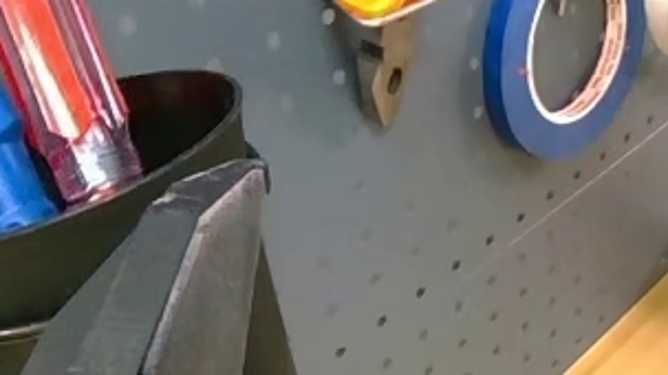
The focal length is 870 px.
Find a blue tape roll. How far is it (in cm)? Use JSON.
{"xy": [563, 43], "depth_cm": 42.7}
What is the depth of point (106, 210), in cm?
15.7
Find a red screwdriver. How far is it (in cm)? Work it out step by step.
Position in the image: (34, 47)
Opposite edges: (1, 60), (94, 24)
Apparent size = √((94 − 1)² + (60 − 24)²) = 100 px
True size ≈ 2.2 cm
Distance = focal length × true size ÷ apparent size = 870 × 2.2 ÷ 100 = 19.1 cm
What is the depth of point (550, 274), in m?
0.48
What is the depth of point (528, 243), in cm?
45.6
